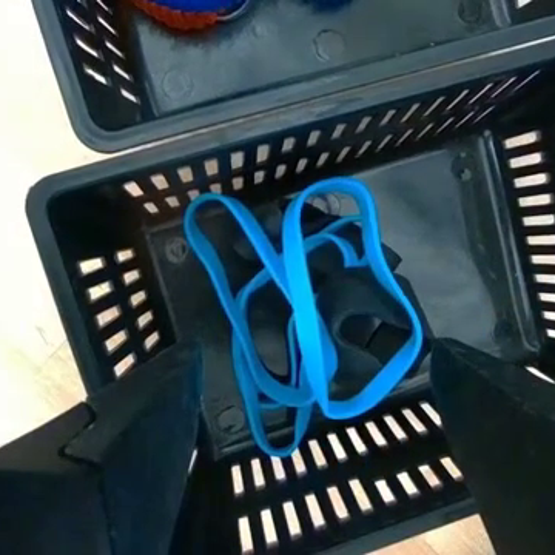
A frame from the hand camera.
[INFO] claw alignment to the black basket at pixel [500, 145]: Right: 6.7 centimetres; up: 3.7 centimetres.
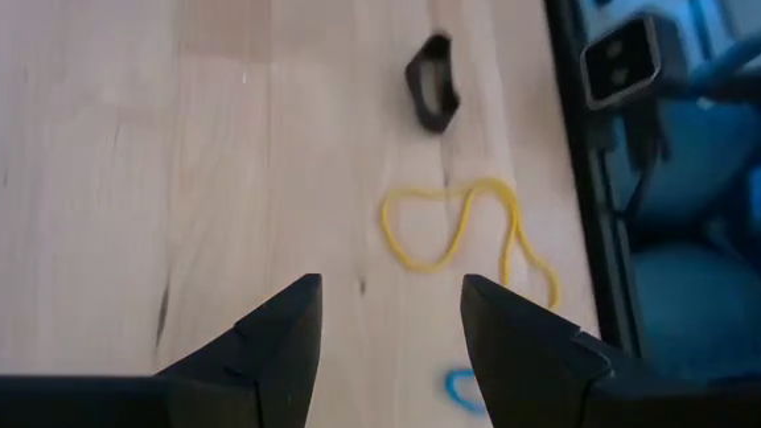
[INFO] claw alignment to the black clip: Right: 3.5 centimetres; up: 6.1 centimetres.
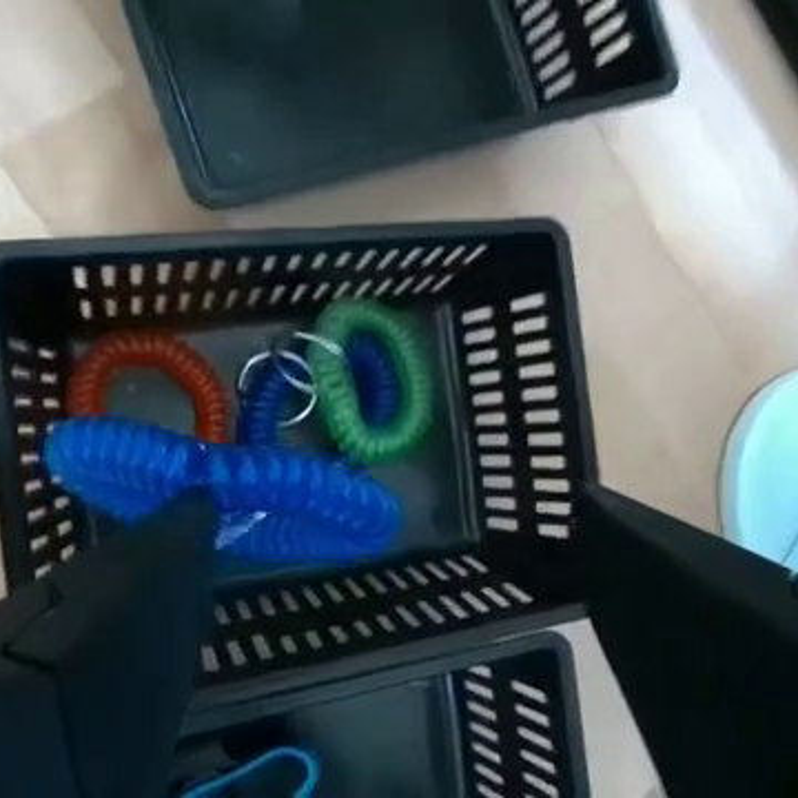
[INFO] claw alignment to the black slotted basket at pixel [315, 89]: Left: 1.7 centimetres; up: 6.7 centimetres.
